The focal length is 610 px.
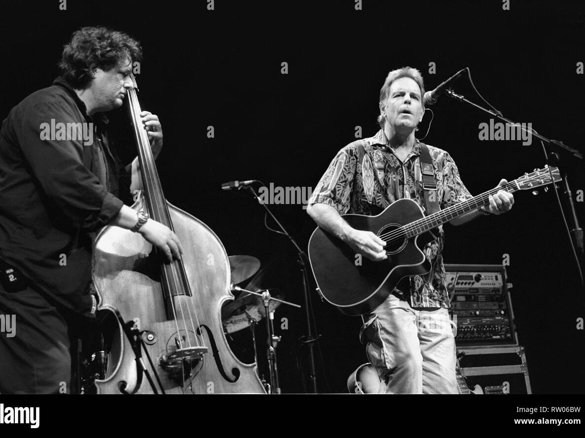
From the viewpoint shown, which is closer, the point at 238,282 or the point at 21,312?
the point at 21,312

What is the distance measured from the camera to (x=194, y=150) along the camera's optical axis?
3166 mm

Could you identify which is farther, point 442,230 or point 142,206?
point 442,230

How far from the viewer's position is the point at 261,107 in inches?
128

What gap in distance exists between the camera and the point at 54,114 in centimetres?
251

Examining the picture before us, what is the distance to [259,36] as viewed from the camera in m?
3.31

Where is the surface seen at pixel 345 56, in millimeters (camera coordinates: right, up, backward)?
(293, 903, -3385)

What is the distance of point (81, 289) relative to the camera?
248 centimetres

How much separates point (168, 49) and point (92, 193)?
110 cm

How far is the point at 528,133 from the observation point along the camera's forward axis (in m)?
3.41

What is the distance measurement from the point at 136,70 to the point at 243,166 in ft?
2.41

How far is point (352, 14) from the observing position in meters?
3.41

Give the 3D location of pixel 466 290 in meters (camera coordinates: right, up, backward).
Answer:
(1.01, -0.42, -3.54)

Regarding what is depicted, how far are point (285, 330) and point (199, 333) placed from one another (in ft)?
2.72

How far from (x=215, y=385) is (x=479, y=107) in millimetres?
2047

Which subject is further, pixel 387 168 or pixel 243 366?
pixel 387 168

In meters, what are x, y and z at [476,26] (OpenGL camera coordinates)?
(1.05, 1.10, -3.50)

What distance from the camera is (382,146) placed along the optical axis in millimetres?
3186

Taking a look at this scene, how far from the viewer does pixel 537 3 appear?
3.60m
